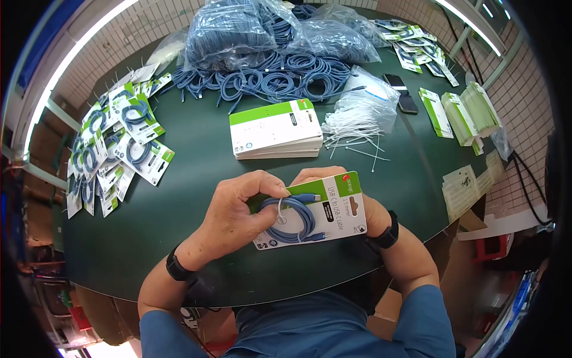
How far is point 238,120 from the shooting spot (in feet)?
1.215

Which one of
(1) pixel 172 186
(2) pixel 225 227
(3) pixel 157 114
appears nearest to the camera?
(2) pixel 225 227

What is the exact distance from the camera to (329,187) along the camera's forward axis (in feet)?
0.727

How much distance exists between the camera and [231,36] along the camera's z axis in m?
0.344

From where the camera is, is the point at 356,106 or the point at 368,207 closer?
the point at 368,207

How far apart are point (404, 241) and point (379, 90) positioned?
37.9 cm

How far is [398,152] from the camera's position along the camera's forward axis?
386mm

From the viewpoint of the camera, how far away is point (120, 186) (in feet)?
1.207

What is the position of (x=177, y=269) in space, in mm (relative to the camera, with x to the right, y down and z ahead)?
(-150, 135, 212)

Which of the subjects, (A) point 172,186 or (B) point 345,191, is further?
(A) point 172,186

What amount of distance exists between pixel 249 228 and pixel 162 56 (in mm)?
792

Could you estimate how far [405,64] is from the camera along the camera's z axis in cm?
49.9

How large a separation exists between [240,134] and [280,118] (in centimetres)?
8.8

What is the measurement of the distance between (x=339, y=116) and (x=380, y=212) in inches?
9.49

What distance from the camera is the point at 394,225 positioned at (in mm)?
258

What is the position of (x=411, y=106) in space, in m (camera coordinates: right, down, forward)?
(0.392, -0.209, 0.412)

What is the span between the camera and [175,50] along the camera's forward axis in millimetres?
528

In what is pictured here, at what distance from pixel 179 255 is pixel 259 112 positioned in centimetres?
31.3

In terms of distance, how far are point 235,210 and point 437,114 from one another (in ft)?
2.209

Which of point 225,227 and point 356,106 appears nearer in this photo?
point 225,227

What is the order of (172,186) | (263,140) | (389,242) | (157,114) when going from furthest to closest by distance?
(157,114) → (172,186) → (263,140) → (389,242)

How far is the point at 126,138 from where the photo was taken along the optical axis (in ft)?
1.179

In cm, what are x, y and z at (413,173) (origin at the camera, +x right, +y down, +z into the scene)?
(32.9, -0.7, 36.5)
